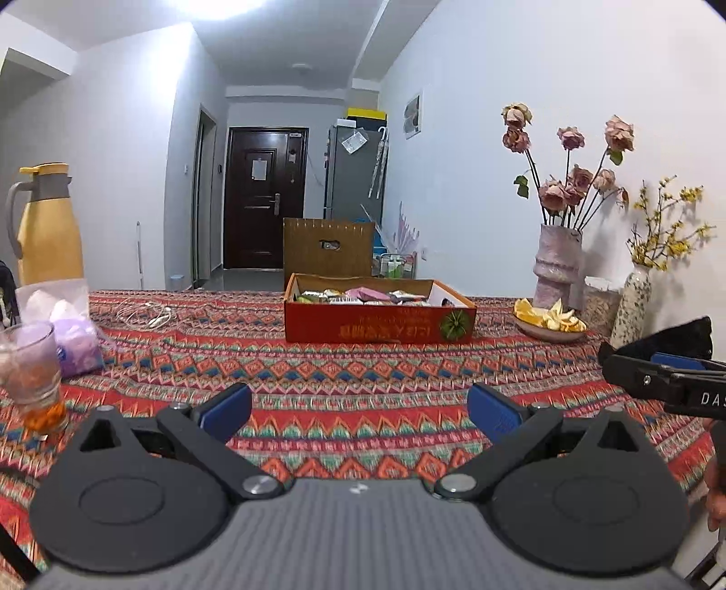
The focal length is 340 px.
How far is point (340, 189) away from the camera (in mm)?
3088

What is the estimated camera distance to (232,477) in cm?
5.9

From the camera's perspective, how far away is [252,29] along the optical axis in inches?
91.74

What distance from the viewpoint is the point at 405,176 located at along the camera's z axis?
2.52m

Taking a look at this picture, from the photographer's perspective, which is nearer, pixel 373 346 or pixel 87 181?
pixel 373 346

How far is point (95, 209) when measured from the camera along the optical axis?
7.304 ft

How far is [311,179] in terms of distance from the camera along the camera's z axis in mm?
4602

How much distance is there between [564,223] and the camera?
2.511ft

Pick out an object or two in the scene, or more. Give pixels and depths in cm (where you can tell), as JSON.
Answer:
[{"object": "yellow jug", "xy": [47, 227]}, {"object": "patterned tablecloth", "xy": [363, 363], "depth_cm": 48.3}, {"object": "open red box", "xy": [379, 324], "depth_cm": 54.3}]

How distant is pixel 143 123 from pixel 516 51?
108.85 inches

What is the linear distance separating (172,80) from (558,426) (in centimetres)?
322.9

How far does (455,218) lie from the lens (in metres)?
1.71

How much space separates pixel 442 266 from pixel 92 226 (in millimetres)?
2906

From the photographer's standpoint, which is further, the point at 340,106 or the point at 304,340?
the point at 340,106

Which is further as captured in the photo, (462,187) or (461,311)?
(462,187)

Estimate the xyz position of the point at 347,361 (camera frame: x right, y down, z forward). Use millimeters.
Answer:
(-19, 85, 488)

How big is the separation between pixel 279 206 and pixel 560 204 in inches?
175.04

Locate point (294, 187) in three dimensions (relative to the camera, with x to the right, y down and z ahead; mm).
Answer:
(-944, -1638, 4596)
